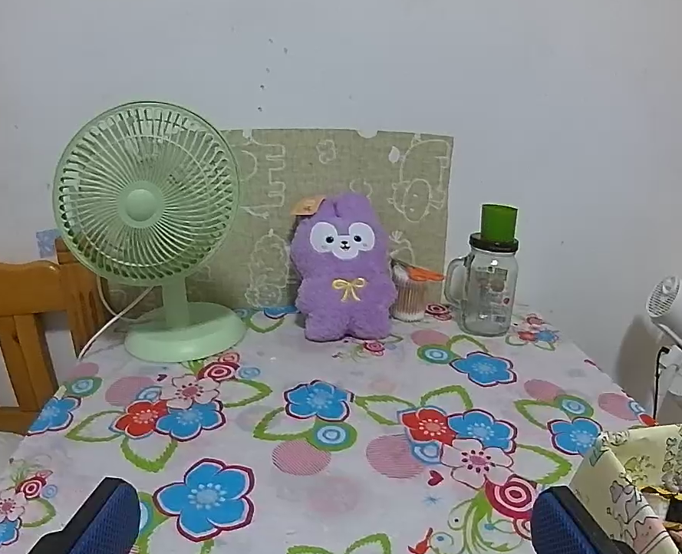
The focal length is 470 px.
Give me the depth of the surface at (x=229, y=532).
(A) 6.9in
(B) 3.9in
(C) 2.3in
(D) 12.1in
(D) 12.1in

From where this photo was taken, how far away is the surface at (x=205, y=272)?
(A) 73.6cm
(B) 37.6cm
(A) 73.6cm

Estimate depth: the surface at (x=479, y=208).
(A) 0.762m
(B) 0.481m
(A) 0.762m

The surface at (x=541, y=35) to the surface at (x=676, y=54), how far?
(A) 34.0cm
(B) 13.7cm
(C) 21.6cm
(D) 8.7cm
(A) 34.0cm

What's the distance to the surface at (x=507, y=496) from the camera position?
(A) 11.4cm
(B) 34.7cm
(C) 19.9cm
(B) 34.7cm

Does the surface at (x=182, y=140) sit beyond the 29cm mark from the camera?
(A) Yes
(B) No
(A) Yes

